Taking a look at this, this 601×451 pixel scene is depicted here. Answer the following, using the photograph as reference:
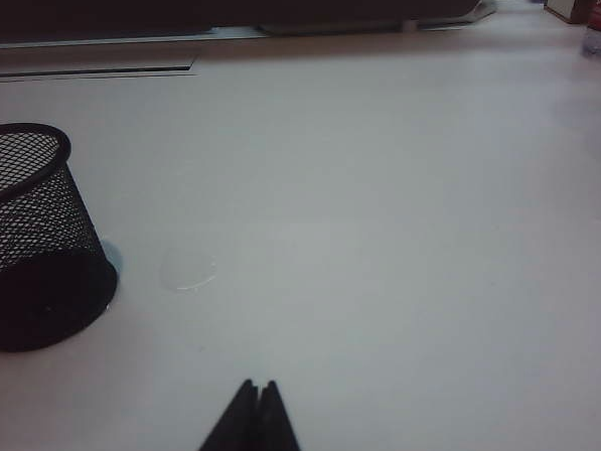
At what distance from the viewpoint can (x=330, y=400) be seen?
0.230m

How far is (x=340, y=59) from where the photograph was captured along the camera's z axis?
2.098 feet

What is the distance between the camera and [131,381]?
243 mm

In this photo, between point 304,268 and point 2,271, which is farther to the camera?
point 304,268

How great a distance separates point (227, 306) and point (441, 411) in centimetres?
13.4

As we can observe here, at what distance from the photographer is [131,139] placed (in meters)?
0.467

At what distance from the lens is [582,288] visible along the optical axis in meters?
0.283

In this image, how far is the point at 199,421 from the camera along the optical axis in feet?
0.734

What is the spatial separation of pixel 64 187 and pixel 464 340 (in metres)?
0.235

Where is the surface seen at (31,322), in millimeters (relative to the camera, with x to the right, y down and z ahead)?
(-153, 55, 263)

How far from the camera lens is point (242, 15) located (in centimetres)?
70.9

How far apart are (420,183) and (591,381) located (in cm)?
19.4

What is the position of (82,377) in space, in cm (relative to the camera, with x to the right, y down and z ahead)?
(-11.6, 8.0, 24.6)

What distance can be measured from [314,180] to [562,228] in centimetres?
19.1

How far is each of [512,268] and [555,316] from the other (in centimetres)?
4.2

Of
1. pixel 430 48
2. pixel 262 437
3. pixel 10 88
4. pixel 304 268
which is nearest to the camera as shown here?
pixel 262 437

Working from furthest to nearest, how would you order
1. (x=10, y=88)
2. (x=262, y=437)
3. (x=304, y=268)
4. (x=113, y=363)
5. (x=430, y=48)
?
(x=430, y=48) > (x=10, y=88) > (x=304, y=268) > (x=113, y=363) > (x=262, y=437)

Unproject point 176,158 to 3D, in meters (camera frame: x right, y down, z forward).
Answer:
(-0.117, -0.063, 0.432)

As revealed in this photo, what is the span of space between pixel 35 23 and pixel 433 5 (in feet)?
2.028

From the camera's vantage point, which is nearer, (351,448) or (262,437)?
(262,437)

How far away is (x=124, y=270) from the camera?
1.020 ft

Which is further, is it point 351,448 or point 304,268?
point 304,268

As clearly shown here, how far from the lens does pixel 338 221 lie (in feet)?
1.133
